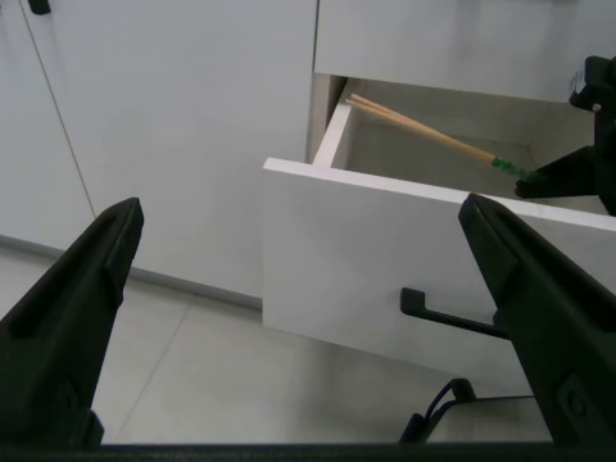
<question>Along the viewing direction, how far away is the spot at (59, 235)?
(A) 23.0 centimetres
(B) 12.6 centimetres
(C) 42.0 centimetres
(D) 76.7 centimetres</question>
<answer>D</answer>
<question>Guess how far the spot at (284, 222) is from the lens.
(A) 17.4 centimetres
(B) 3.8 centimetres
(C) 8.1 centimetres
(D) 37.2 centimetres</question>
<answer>D</answer>
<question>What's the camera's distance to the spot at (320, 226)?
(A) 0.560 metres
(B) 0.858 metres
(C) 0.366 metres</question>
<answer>C</answer>
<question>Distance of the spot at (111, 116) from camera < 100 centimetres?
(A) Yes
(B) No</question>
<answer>A</answer>
